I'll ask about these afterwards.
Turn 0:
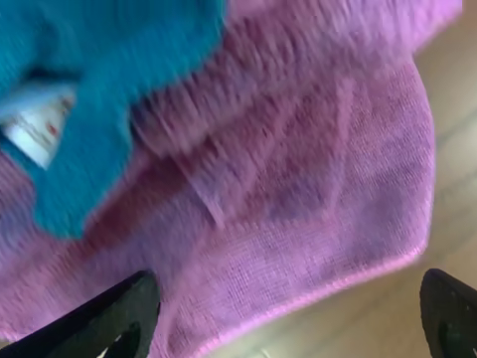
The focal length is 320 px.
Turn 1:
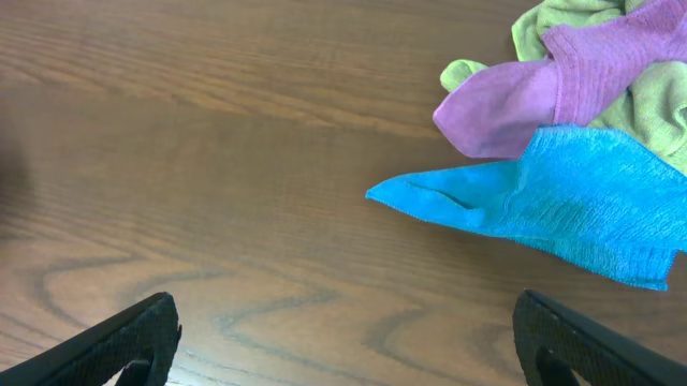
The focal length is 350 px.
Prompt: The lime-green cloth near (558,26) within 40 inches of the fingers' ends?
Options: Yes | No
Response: Yes

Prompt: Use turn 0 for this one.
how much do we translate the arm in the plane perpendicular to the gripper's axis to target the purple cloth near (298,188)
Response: right: 0.2 inches and up: 0.6 inches

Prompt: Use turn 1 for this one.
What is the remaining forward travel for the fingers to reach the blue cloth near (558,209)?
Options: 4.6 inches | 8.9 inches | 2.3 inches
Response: 8.9 inches

